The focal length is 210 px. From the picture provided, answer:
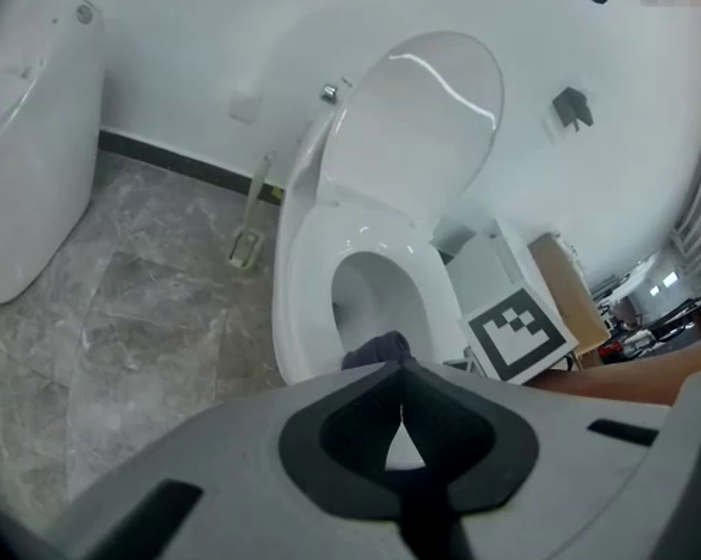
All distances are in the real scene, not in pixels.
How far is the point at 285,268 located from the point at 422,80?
1.288 feet

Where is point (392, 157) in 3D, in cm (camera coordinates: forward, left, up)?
(39.2, -8.0, 25.4)

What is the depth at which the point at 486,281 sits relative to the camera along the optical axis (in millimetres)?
809

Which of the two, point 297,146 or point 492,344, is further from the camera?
point 297,146

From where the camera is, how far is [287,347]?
0.843 feet

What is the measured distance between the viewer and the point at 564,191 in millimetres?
756

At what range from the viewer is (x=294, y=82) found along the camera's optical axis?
1.589ft

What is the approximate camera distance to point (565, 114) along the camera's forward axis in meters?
0.42

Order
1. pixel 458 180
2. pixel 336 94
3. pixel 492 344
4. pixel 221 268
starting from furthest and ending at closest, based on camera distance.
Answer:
1. pixel 221 268
2. pixel 458 180
3. pixel 336 94
4. pixel 492 344

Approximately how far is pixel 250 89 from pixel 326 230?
0.58 m

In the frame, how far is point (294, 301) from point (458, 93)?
1.552ft

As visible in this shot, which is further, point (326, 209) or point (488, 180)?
point (488, 180)

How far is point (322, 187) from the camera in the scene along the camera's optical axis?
382 millimetres

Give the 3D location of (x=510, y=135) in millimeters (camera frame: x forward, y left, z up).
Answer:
(570, -610, 570)

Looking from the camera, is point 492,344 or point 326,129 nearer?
point 492,344

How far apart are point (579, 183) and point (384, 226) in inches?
50.59

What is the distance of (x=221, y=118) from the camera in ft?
1.84

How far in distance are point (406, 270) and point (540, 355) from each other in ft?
1.19

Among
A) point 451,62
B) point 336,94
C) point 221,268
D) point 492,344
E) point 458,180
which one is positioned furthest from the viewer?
point 221,268

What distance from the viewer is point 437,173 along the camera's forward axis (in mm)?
422

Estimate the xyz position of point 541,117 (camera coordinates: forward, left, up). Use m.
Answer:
(0.474, -0.719, 0.636)

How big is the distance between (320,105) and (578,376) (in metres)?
0.81

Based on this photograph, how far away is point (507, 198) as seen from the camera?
84.5 cm
